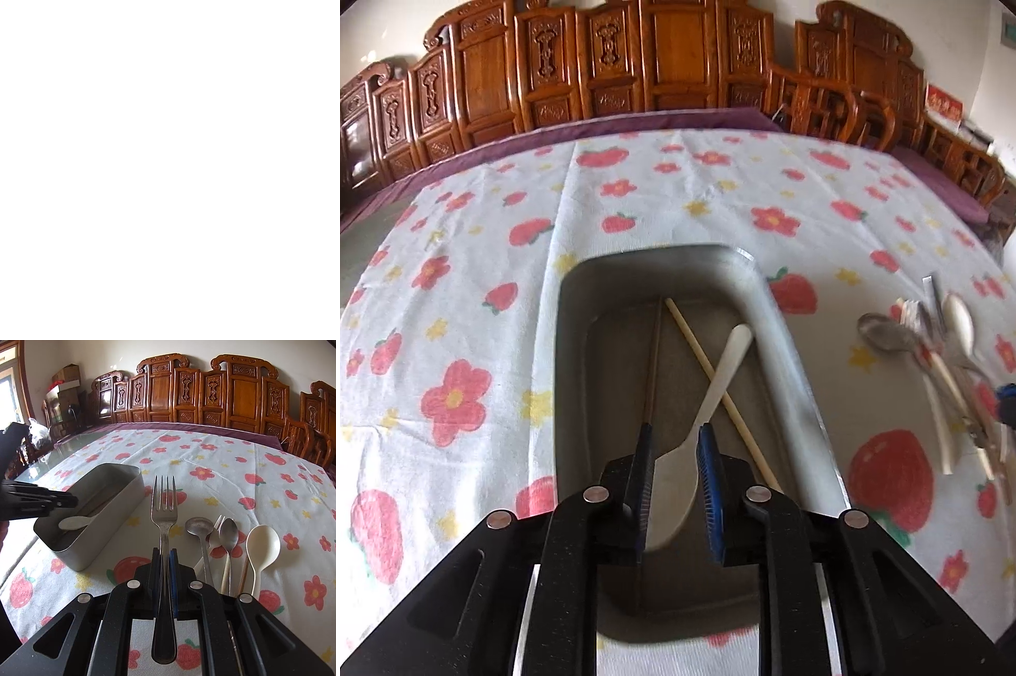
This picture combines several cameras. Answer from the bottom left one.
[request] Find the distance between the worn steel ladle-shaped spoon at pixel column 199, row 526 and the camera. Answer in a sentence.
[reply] The worn steel ladle-shaped spoon at pixel column 199, row 526 has a depth from the camera of 24.1 cm.
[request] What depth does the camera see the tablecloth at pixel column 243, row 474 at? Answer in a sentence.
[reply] Seen from the camera, the tablecloth at pixel column 243, row 474 lies at a depth of 34.3 cm.
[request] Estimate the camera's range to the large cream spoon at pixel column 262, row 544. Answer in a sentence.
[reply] The large cream spoon at pixel column 262, row 544 sits 19.2 cm from the camera.
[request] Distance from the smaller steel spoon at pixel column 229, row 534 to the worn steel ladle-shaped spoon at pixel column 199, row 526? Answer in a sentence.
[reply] The actual distance between the worn steel ladle-shaped spoon at pixel column 199, row 526 and the smaller steel spoon at pixel column 229, row 534 is close to 5.0 cm.
